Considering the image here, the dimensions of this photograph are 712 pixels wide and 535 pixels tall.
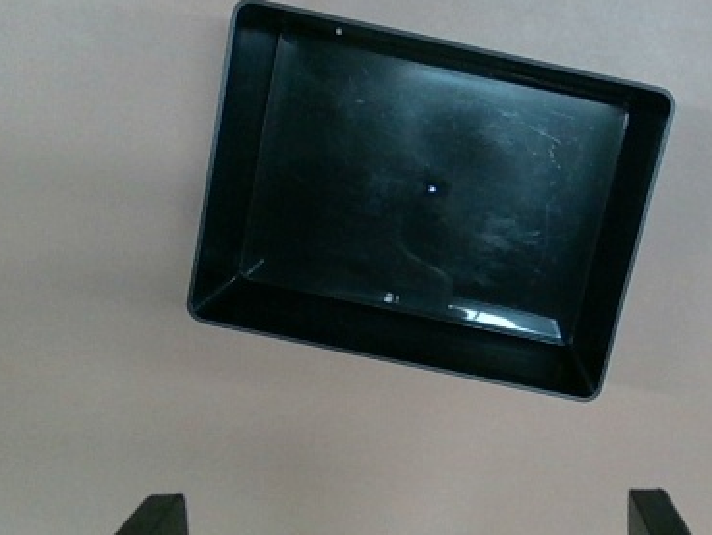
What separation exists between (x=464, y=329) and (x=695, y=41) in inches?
12.36

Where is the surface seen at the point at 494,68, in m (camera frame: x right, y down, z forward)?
(0.111, -0.158, 0.580)

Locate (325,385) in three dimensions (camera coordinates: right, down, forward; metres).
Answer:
(-0.026, 0.107, 0.699)

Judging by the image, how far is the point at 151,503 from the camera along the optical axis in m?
0.151

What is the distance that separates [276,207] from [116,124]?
0.510 ft

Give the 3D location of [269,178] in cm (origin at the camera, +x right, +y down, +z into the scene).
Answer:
(-7.4, -7.8, 66.4)

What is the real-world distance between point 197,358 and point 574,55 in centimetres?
43.0

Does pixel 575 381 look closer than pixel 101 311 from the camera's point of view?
Yes

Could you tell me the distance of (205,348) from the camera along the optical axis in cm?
70.9

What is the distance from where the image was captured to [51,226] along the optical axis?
705 mm

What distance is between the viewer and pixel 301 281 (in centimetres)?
68.0

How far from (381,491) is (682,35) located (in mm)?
488

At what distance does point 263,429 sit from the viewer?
71.7 centimetres

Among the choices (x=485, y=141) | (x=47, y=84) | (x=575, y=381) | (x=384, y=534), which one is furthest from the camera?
(x=384, y=534)

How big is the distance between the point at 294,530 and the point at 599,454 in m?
0.297

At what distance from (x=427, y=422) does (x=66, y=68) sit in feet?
1.454

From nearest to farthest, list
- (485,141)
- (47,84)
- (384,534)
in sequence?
(485,141), (47,84), (384,534)

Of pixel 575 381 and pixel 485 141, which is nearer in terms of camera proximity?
pixel 575 381

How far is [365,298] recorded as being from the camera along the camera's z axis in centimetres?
67.4

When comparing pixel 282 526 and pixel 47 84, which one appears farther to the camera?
pixel 282 526

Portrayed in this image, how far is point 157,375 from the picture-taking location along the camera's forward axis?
0.721 meters

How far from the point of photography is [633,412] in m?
0.659

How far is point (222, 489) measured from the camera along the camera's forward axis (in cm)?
73.6
